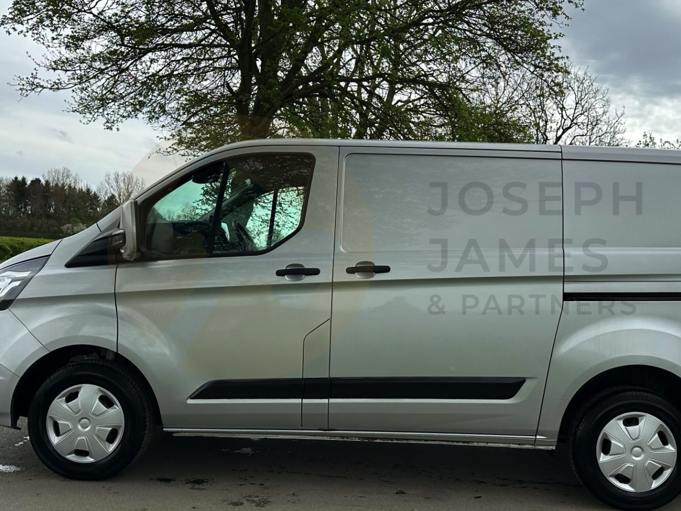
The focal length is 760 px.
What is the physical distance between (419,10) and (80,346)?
10397 mm

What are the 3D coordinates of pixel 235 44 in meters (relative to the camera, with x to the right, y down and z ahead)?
(-1.86, -3.78, 13.80)

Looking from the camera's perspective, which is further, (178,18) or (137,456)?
(178,18)

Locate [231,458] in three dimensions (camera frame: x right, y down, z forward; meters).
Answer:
(-0.75, 1.40, 5.33)

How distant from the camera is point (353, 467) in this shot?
5.17m

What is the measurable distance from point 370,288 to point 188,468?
5.86 feet

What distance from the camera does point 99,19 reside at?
14.3 meters

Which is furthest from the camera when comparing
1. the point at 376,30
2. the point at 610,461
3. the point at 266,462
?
the point at 376,30

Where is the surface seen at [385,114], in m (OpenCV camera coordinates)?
(0.84, -2.60, 14.07)

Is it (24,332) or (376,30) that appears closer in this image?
(24,332)

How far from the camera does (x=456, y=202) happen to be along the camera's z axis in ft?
14.7

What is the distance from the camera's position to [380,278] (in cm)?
445

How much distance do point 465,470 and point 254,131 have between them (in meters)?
9.38

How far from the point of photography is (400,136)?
45.8 feet

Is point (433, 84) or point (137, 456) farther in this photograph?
point (433, 84)

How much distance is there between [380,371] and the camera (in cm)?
447

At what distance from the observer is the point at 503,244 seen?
14.5 ft

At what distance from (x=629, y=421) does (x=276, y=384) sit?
2062mm

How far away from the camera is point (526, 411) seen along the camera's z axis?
174 inches

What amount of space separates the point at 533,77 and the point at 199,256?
1164 centimetres

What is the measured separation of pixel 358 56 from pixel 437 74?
5.31 feet

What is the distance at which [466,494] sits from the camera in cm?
462

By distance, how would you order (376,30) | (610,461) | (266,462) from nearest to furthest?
(610,461) → (266,462) → (376,30)
